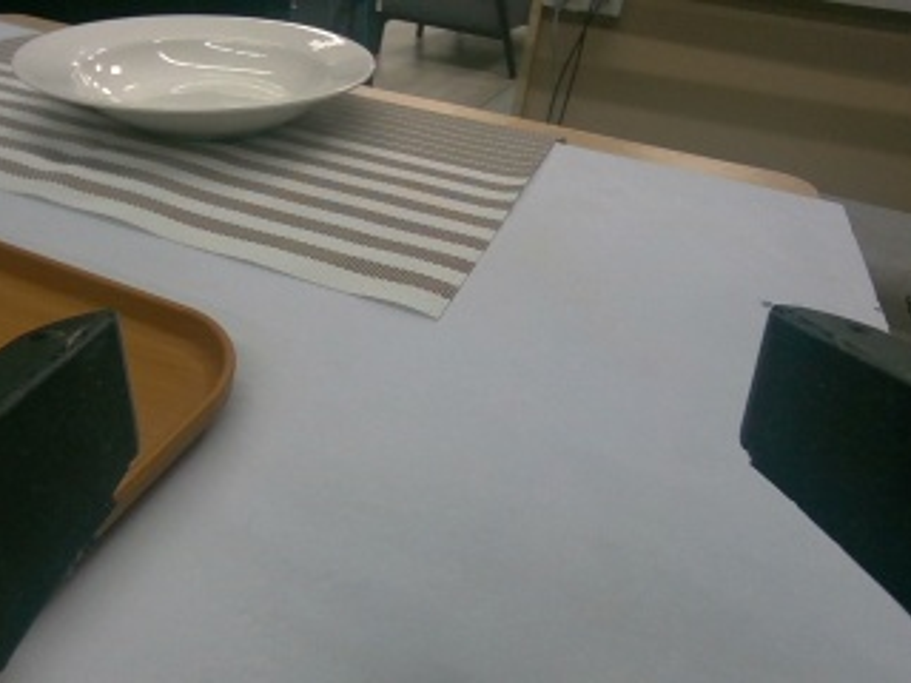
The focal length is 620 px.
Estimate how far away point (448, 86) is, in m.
2.93
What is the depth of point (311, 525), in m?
0.16
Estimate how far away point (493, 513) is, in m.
0.17
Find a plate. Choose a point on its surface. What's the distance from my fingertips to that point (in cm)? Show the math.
Where the fingertips would meet: at (443, 377), depth ~ 11.2 cm
Plate: at (189, 66), depth ~ 43.3 cm
Ahead = object depth - fingertip depth = 43.3 - 11.2 = 32.1 cm
Right of the fingertips ~ -15.3 cm
Down from the fingertips ~ -19.9 cm
Straight-line distance = sqrt(ahead**2 + right**2 + down**2) = sqrt(32.1**2 + (-15.3)**2 + (-19.9)**2) = 40.7 cm
